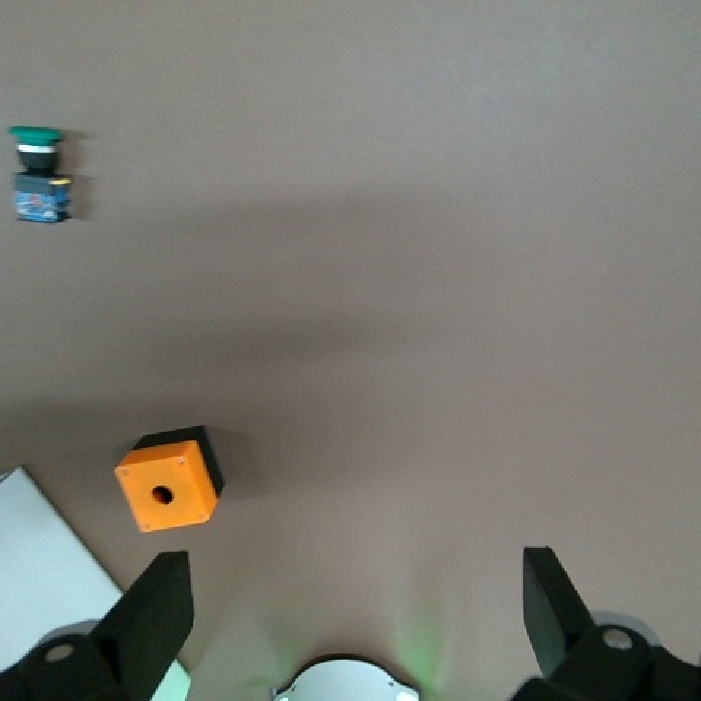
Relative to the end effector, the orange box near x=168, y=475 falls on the left.
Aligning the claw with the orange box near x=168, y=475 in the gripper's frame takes 20.4 centimeters left and 10.2 centimeters down.
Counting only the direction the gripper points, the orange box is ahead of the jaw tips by 37.4 centimeters.
